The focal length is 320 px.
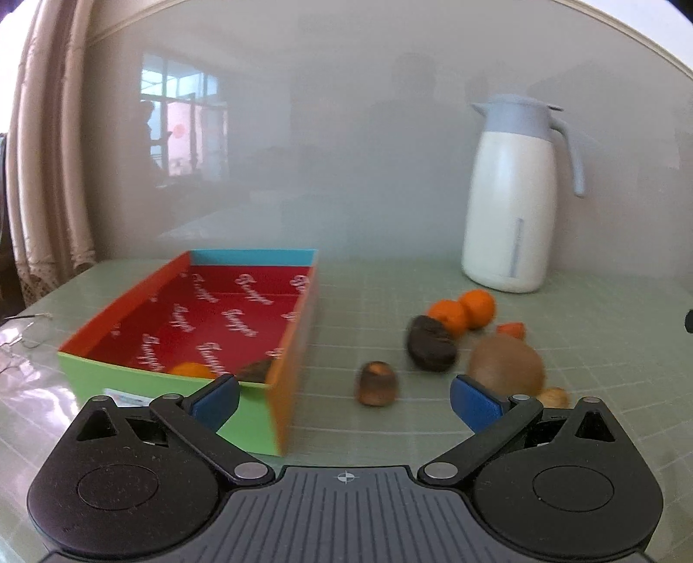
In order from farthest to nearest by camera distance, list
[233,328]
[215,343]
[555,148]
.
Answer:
[555,148] > [233,328] > [215,343]

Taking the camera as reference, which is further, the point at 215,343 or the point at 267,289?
the point at 267,289

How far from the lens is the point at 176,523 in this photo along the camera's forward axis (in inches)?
1.61

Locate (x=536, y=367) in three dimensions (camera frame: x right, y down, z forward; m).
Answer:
(0.135, 0.047, 0.199)

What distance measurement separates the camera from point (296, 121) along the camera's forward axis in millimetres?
453

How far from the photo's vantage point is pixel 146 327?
278 mm

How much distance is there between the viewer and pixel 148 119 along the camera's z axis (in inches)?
18.03

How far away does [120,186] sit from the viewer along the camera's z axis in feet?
1.684

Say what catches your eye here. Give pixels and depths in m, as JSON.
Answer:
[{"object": "kiwi", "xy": [507, 363], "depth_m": 0.200}, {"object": "white thermos jug", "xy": [509, 195], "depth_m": 0.351}, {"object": "paper box", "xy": [173, 381], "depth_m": 0.150}, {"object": "orange fruit", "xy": [191, 369], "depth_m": 0.194}, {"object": "green gridded table", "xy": [390, 433], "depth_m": 0.197}, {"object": "dark oval fruit", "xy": [431, 343], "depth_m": 0.250}]

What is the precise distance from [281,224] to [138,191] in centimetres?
31.2

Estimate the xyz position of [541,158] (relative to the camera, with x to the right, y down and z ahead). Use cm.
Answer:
(24.6, -17.9, 32.7)

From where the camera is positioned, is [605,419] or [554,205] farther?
[554,205]

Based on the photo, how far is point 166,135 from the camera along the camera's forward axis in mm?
470

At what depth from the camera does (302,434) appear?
0.196 meters

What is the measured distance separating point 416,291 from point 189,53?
568 mm

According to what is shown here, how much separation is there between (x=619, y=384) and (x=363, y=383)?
0.795 feet

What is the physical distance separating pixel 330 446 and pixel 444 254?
0.404 metres

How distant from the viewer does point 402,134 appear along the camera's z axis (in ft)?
1.465
